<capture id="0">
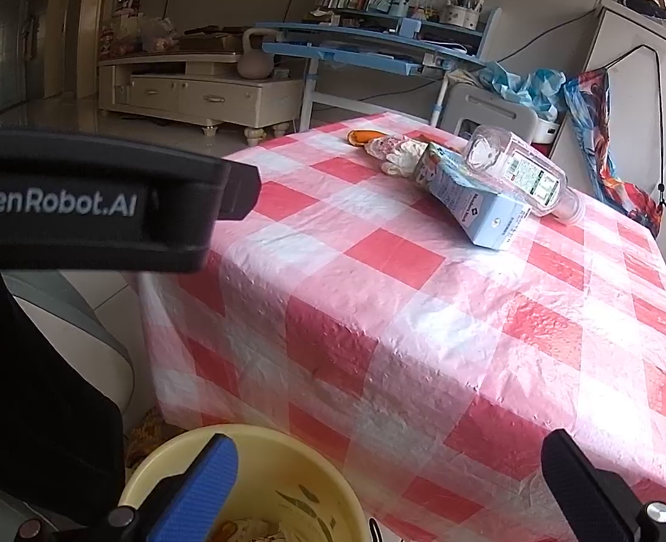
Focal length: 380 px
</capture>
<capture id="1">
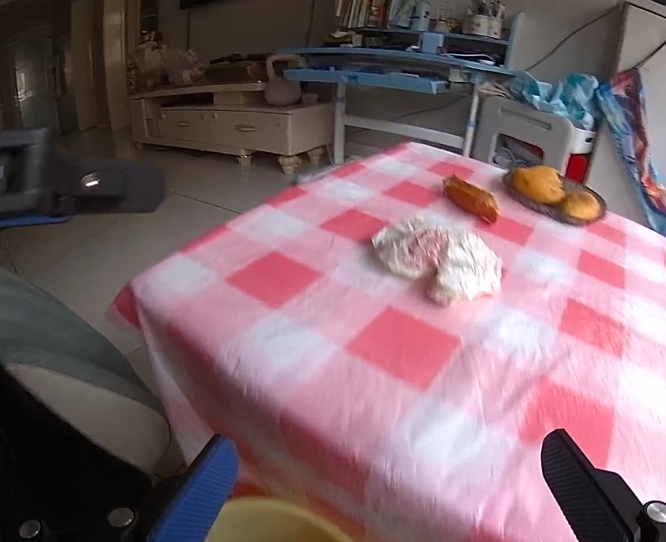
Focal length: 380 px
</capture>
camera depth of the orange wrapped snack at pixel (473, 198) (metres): 0.38
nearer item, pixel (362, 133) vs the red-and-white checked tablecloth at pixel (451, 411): red-and-white checked tablecloth at pixel (451, 411)
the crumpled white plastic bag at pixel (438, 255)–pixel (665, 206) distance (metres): 1.14
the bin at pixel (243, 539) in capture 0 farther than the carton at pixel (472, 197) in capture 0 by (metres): 0.14
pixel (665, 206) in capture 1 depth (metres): 0.83
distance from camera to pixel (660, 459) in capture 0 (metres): 0.13
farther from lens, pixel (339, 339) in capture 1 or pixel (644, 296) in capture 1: pixel (644, 296) in capture 1
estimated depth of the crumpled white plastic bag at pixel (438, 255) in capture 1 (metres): 0.26
